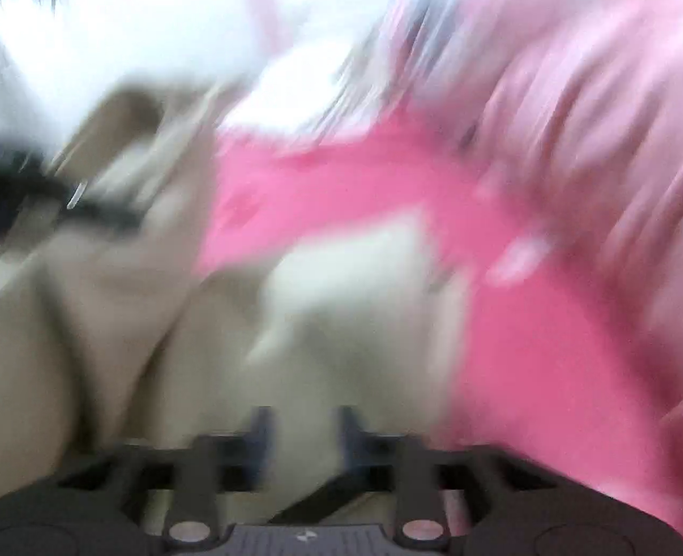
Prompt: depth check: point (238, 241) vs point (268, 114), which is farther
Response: point (268, 114)

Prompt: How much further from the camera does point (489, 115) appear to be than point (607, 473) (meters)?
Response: 0.133 metres

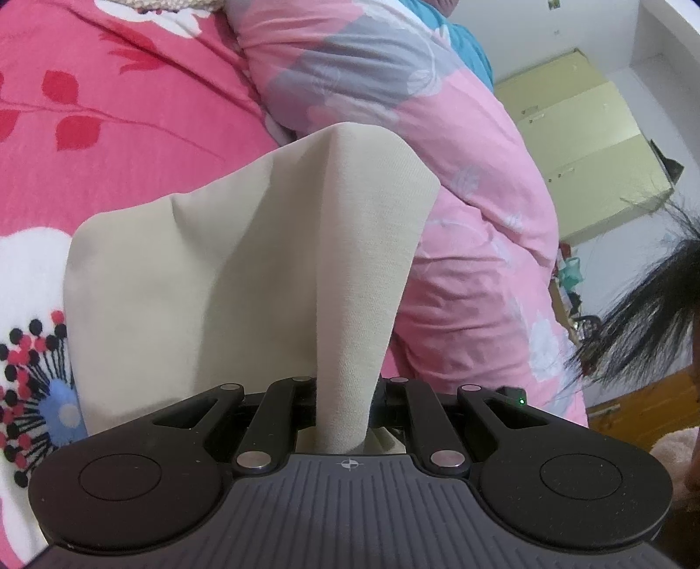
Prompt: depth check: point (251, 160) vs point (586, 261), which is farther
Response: point (586, 261)

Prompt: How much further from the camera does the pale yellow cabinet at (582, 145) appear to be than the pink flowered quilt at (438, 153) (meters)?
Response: 0.972 metres

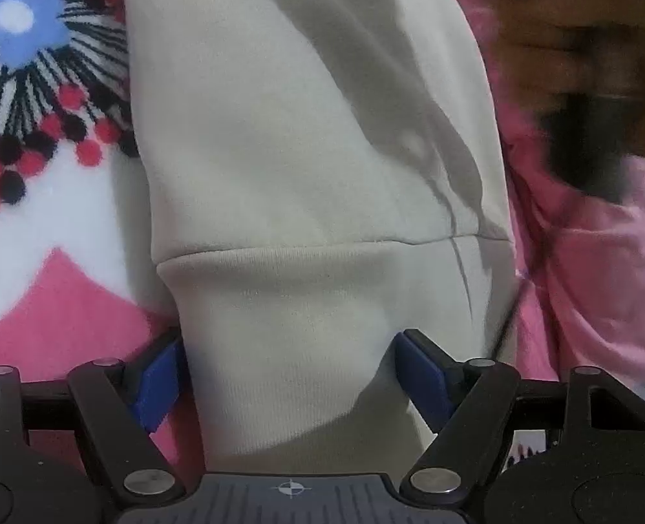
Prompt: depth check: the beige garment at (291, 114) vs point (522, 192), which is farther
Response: point (522, 192)

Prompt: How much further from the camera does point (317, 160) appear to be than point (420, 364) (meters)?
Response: 0.027 metres

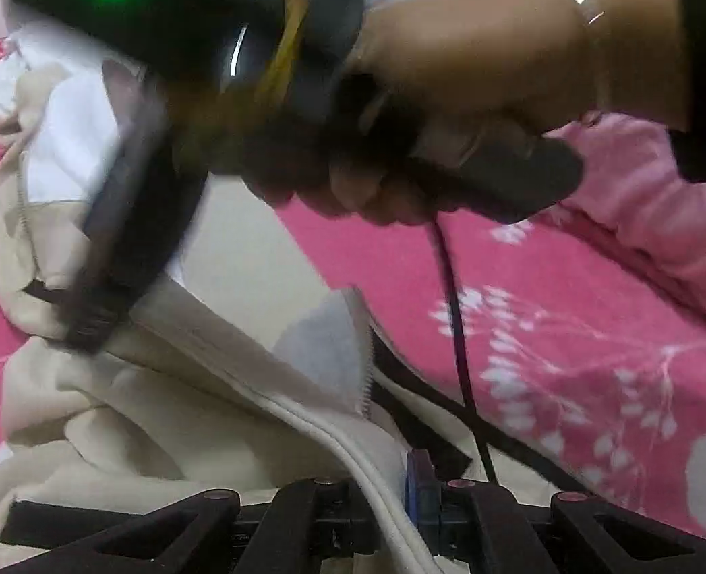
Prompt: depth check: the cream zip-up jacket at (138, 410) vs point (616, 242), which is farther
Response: point (616, 242)

